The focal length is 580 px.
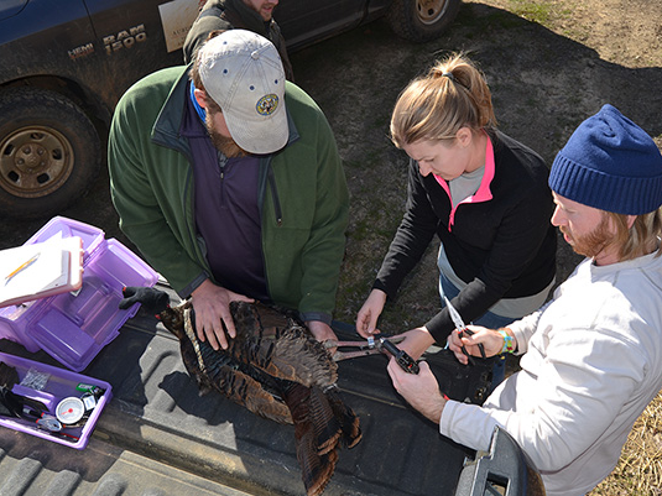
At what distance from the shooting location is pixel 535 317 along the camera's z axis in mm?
2583

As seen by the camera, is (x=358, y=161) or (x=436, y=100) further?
(x=358, y=161)

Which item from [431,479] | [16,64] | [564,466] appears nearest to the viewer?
[564,466]

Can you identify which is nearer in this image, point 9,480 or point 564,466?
point 564,466

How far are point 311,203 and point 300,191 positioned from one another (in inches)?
3.8

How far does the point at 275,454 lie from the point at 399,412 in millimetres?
668

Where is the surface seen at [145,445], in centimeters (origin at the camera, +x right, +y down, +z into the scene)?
(-94, 101, 295)

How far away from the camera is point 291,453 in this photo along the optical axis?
284 cm

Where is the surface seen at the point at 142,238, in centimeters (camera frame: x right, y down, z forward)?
(-95, -5, 292)

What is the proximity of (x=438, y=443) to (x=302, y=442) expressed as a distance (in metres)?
0.68

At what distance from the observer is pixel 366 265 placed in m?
4.90

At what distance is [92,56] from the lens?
15.7 ft

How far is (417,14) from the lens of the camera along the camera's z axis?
267 inches

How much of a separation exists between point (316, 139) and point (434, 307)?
7.84ft

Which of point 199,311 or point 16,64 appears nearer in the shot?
point 199,311

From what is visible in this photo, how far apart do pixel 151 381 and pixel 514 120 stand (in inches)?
177

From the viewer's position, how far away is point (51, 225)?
3676mm

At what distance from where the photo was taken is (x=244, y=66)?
87.7 inches

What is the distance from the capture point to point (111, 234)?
199 inches

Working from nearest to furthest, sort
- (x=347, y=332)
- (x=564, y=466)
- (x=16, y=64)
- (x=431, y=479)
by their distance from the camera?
(x=564, y=466) → (x=431, y=479) → (x=347, y=332) → (x=16, y=64)

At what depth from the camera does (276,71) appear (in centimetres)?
230

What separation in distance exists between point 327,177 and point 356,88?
4.05 metres

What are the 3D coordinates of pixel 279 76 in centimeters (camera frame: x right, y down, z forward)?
(-21, -69, 231)
